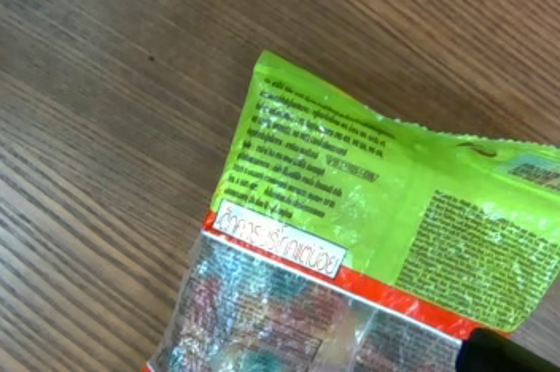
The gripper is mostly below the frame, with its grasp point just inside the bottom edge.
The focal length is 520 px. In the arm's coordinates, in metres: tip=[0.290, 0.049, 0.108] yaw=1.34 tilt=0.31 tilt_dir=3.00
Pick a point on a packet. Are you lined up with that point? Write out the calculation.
Packet: at (390, 229)
Spot straight below the gripper: (210, 224)
Error right in the image ≈ 0.066 m
Error up in the image ≈ 0.001 m
Image right, in the arm's axes = (cos(yaw), sin(yaw)) = (cos(1.34), sin(1.34)) = (0.229, 0.973)
Image up, in the arm's axes = (-sin(yaw), cos(yaw)) = (-0.973, 0.229)
Move = error right * image right + error up * image up = 0.066 * (0.229, 0.973) + 0.001 * (-0.973, 0.229) = (0.014, 0.064) m
Goal = tip + move = (0.290, 0.049) + (0.014, 0.064) = (0.304, 0.113) m
Distance to move = sqrt(0.014^2 + 0.064^2) = 0.066 m
Lined up (within 0.02 m)? 0.066 >= 0.02, so no
